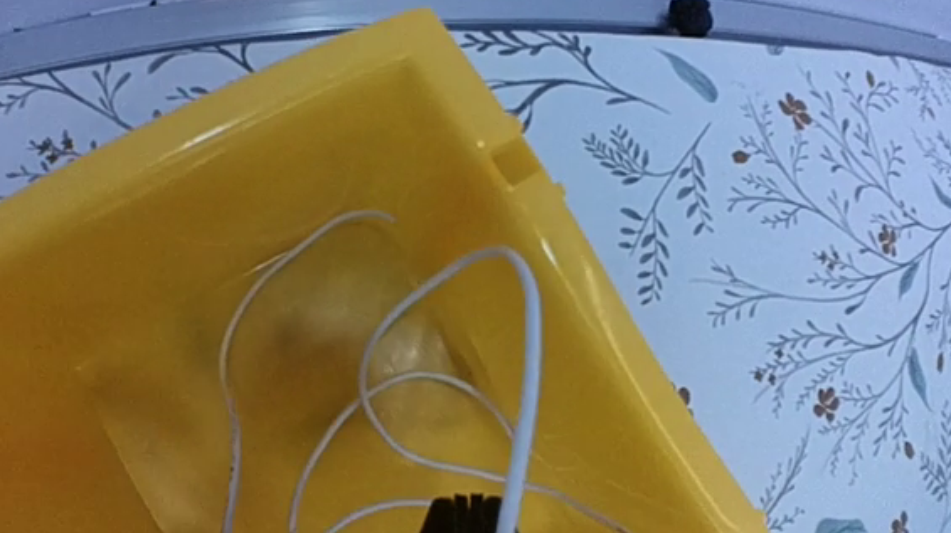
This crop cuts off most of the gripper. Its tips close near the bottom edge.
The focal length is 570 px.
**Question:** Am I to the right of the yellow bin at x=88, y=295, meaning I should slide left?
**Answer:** yes

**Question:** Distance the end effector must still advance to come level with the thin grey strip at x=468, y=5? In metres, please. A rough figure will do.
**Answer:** 0.17 m

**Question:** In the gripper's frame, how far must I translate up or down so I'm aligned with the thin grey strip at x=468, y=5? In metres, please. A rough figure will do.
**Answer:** 0.07 m up

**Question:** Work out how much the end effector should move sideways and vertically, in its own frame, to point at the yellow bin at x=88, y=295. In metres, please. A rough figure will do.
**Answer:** 0.07 m left, 0.03 m up

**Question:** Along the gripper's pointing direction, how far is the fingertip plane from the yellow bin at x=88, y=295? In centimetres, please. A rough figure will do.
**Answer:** 2 cm

